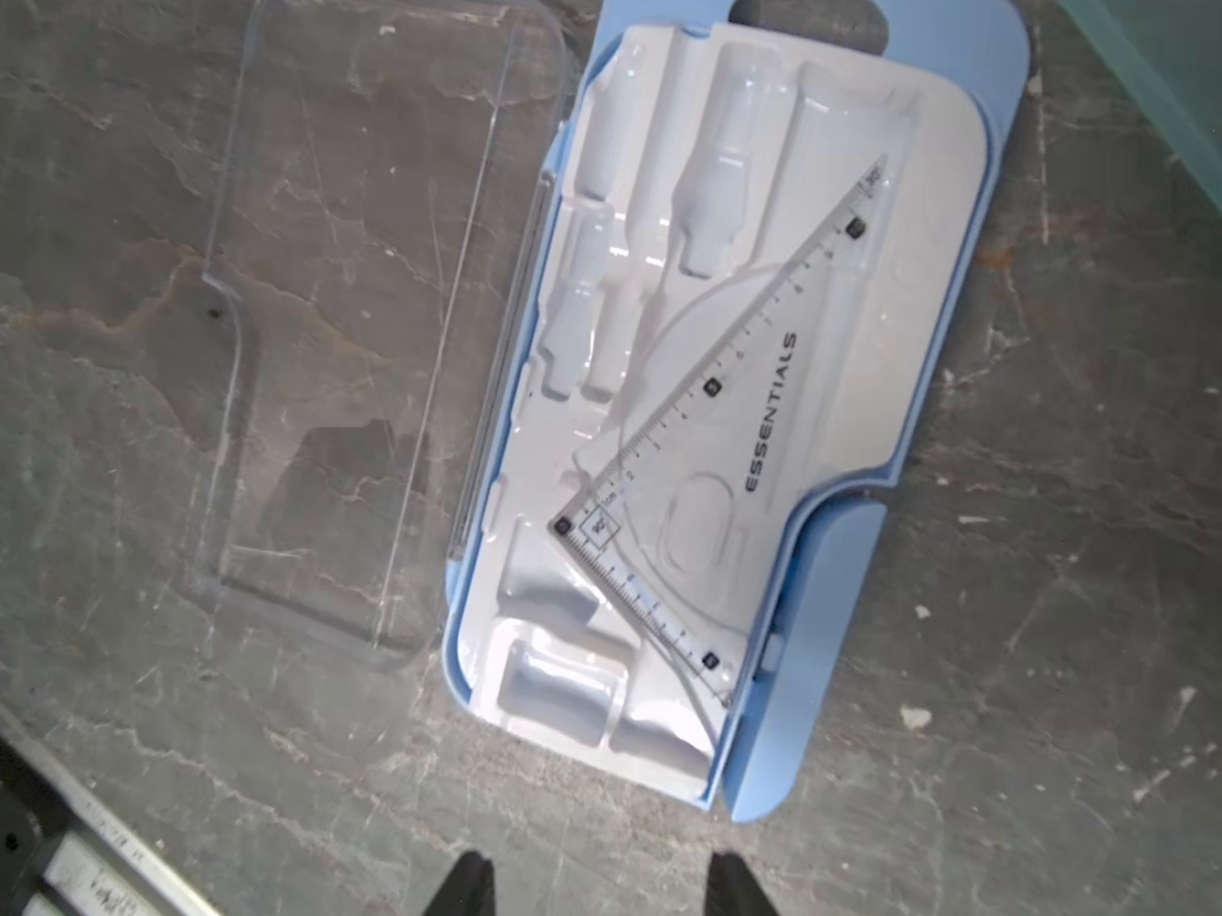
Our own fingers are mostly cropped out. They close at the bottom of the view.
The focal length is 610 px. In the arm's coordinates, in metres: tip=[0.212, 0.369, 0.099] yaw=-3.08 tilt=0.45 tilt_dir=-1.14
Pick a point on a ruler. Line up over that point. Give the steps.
Ruler: at (691, 495)
Spot straight below the gripper: (657, 718)
Gap right in the picture ~ 0.008 m
Gap up in the picture ~ 0.056 m
Picture right, in the arm's axes = (cos(yaw), sin(yaw)) = (cos(-3.08), sin(-3.08)) = (-0.998, -0.062)
Picture up, in the arm's axes = (-sin(yaw), cos(yaw)) = (0.062, -0.998)
Move = gap right * picture right + gap up * picture up = 0.008 * (-0.998, -0.062) + 0.056 * (0.062, -0.998) = (-0.005, -0.056) m
Target = tip + move = (0.212, 0.369) + (-0.005, -0.056) = (0.207, 0.313) m
Distance to move = sqrt((-0.005)**2 + (-0.056)**2) = 0.056 m
Lined up already (within 0.02 m)? 0.056 >= 0.02, so no
